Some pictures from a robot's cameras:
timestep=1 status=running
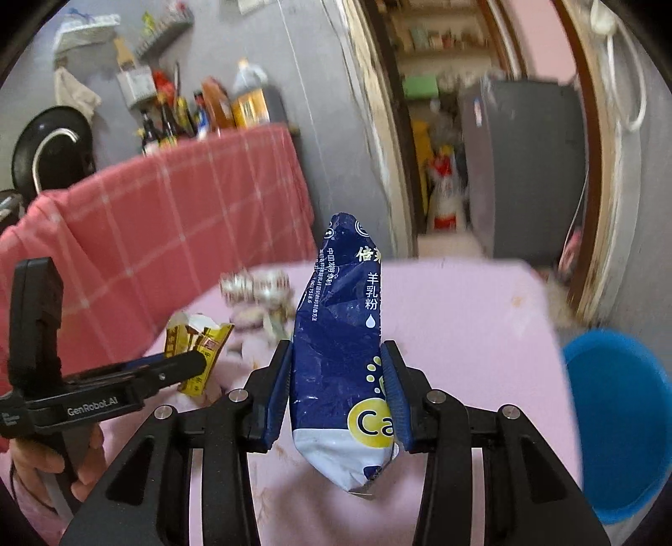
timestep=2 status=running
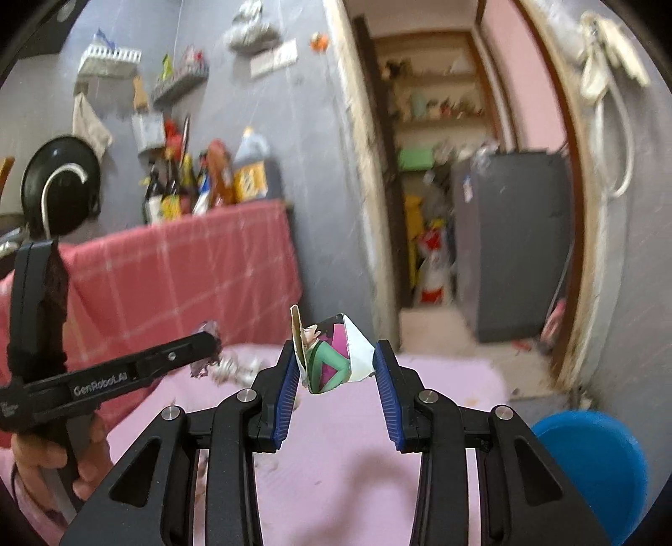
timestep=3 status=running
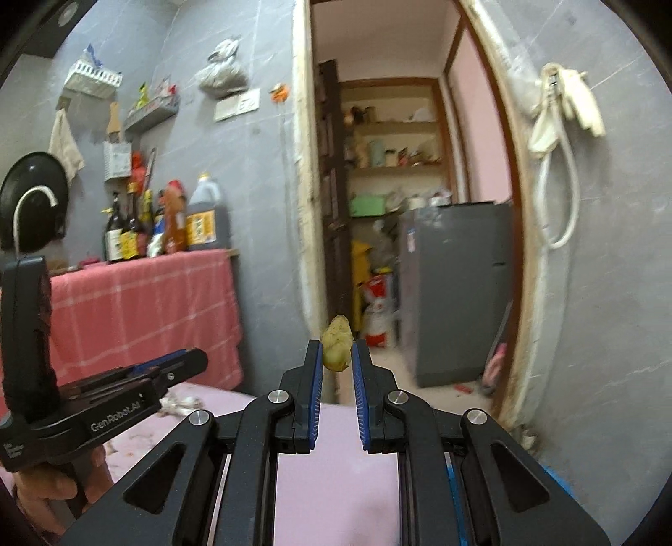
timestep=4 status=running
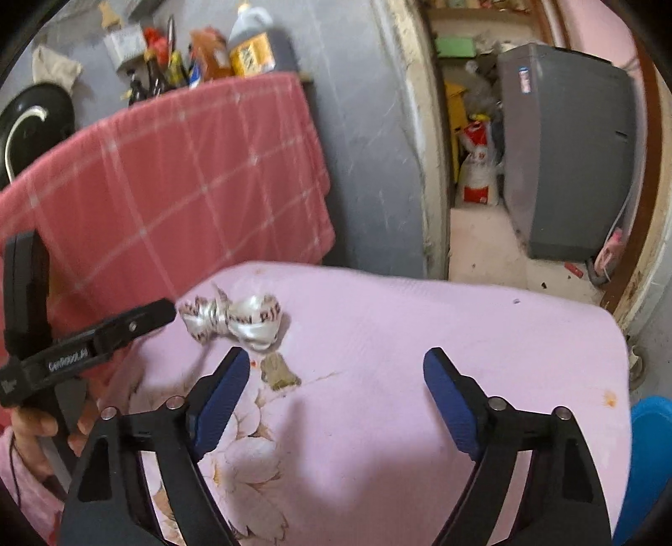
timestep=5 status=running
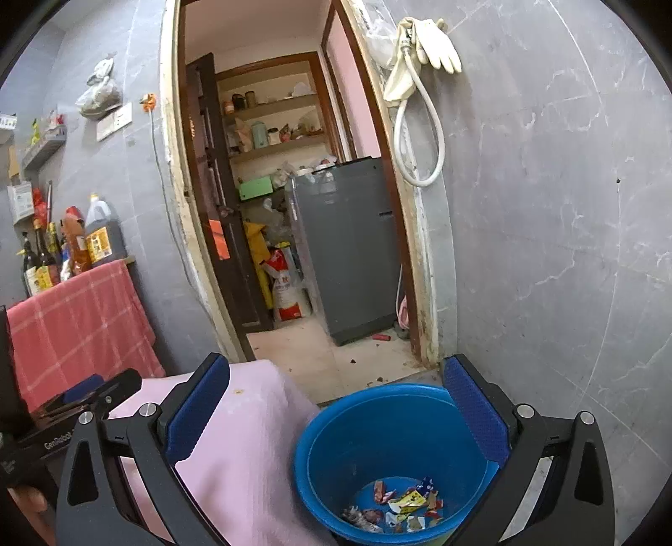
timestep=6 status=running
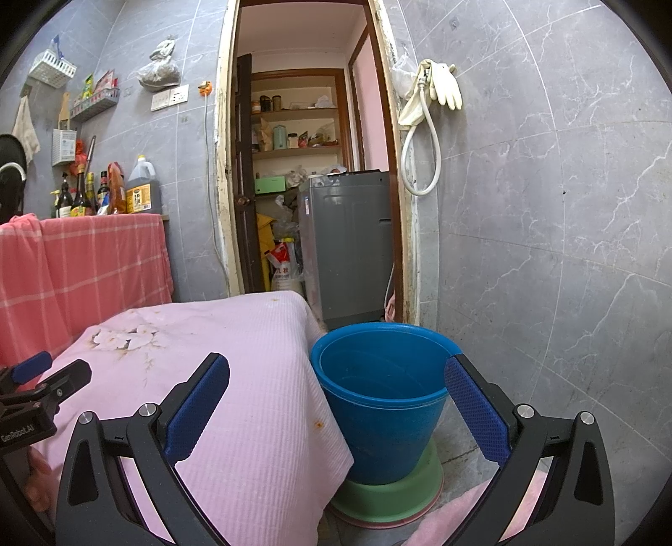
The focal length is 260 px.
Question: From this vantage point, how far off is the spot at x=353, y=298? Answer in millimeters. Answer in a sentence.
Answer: The camera sees the spot at x=353, y=298 at a depth of 1431 mm.

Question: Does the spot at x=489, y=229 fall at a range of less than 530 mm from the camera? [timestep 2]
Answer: no

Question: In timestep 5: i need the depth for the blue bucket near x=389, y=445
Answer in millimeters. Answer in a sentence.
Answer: The distance from the camera to the blue bucket near x=389, y=445 is 411 mm.

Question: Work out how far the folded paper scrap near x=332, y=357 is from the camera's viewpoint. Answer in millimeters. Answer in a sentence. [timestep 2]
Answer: The range from the camera to the folded paper scrap near x=332, y=357 is 123 mm.

